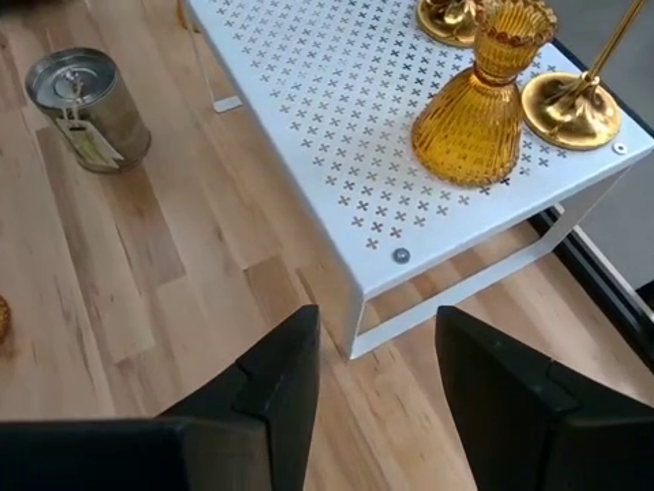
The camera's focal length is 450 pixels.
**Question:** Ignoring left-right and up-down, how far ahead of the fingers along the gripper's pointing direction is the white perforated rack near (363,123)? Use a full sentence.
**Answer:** To be level with the white perforated rack near (363,123), the gripper must still advance 8.1 inches.

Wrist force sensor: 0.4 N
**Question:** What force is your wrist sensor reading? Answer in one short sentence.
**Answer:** My wrist sensor is reading 0.4 N.

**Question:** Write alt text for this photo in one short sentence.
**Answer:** A robot gripper reaches toward a white perforated rack holding amber glass and gold-coloured pieces, with a metal can nearby on a wooden surface.

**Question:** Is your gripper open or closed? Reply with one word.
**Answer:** Open

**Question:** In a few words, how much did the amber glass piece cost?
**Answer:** Can't tell from the photo

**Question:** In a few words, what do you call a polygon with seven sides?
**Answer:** A heptagon

